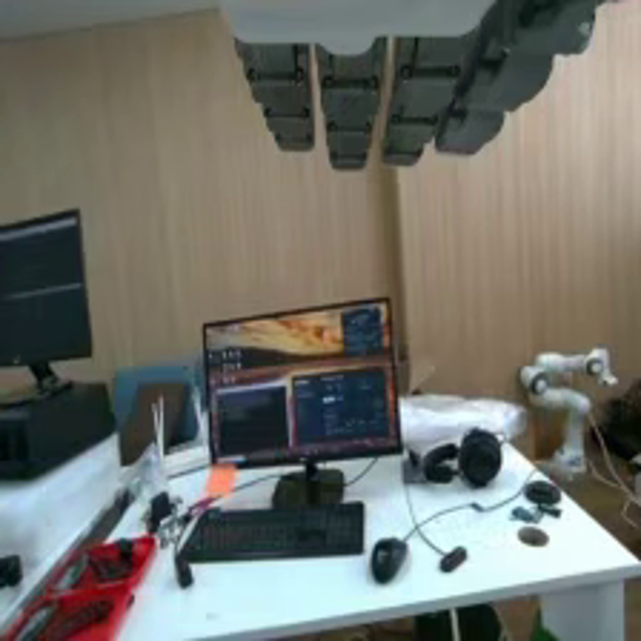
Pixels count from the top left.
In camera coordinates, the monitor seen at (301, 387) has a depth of 4 feet.
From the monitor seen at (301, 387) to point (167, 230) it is 7 feet.
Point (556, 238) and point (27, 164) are 12 feet apart.
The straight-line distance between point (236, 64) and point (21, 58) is 5 feet.
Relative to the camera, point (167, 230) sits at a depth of 9 feet.
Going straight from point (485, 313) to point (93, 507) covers 8 feet.
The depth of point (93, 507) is 4 feet.
